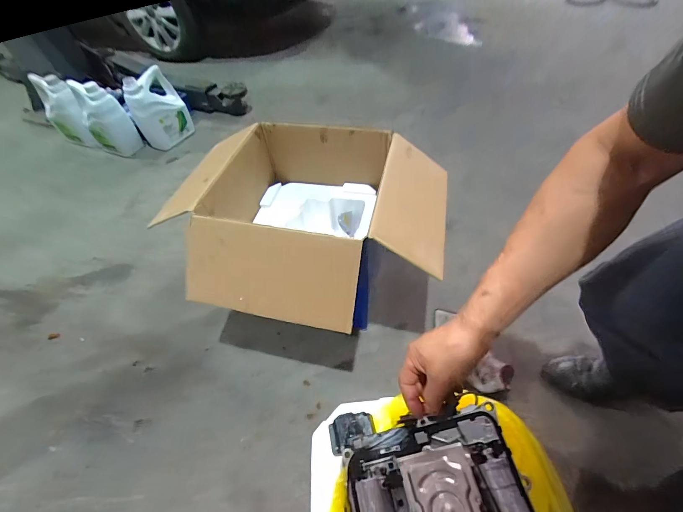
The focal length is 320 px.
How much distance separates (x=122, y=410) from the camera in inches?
29.60

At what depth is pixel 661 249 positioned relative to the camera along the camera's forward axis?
35.3 cm

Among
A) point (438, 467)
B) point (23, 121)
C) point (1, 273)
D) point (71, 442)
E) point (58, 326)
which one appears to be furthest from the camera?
point (23, 121)

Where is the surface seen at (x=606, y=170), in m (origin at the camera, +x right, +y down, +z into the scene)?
(0.260, -0.084, 0.314)

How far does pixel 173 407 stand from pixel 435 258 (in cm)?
68.3

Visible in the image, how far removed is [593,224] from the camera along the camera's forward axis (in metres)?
0.329

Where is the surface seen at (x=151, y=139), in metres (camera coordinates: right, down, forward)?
(-0.834, -0.510, 1.409)

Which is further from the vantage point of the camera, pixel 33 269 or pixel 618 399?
pixel 33 269

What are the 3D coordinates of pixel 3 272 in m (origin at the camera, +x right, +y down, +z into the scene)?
(-1.100, 0.055, 1.046)

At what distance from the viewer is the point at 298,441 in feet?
2.264

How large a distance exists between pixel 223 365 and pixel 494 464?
64.4cm

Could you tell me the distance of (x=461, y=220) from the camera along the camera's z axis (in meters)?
1.062

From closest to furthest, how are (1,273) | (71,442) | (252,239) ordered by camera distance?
(252,239) < (71,442) < (1,273)

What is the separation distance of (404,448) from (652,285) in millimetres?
358

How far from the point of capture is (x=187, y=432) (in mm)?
712

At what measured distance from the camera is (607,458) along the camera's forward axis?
67.1 centimetres

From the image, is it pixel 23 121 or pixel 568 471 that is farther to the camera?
pixel 23 121

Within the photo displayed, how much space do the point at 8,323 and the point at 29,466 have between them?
47.4cm

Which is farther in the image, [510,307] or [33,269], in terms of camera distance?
[33,269]

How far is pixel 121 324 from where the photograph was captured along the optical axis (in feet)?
3.083

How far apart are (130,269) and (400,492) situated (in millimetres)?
1002

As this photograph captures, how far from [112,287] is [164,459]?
56.9cm

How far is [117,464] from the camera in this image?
26.76 inches
